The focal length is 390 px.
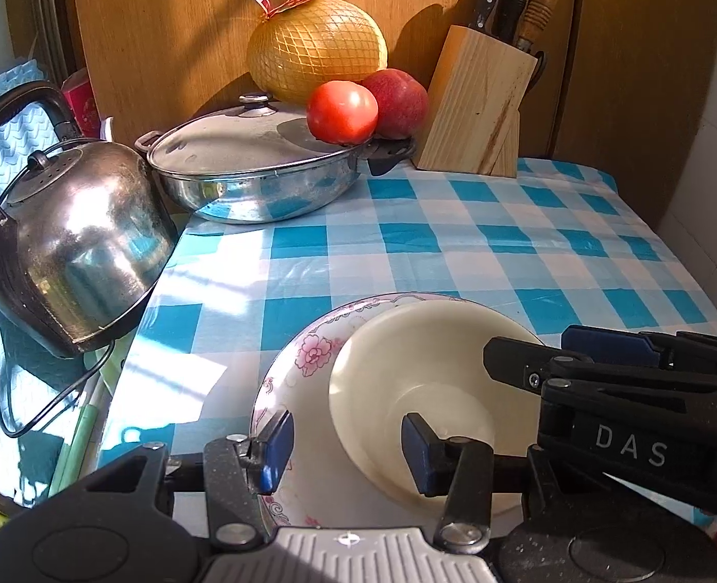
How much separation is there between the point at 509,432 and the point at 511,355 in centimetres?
4.8

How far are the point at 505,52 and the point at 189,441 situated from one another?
0.537m

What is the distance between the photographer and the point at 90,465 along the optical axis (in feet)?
1.571

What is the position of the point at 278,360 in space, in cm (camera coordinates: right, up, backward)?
(-4.3, -3.7, -20.1)

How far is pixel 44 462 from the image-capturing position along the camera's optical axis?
420 mm

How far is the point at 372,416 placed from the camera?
175mm

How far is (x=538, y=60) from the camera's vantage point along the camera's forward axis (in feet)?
1.394

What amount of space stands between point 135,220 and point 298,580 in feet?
1.262

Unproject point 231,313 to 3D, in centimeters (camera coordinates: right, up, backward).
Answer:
(-10.4, -1.6, -30.1)

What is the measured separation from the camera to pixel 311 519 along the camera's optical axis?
0.153 meters

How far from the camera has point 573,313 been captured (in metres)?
0.314

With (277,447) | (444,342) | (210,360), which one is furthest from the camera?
(210,360)

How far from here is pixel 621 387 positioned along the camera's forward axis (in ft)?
0.246

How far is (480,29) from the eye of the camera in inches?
15.68

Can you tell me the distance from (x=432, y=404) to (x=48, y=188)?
376 mm

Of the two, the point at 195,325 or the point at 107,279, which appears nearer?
the point at 195,325

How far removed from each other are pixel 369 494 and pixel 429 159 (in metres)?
0.450

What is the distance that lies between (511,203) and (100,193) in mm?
471

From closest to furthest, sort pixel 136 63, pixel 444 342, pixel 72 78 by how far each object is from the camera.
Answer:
pixel 444 342, pixel 136 63, pixel 72 78

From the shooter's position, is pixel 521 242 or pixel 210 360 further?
pixel 521 242

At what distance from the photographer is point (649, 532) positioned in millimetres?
46

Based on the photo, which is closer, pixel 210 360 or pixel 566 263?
pixel 210 360

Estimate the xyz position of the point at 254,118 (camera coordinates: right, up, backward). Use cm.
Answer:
(-11.1, 19.0, -37.7)
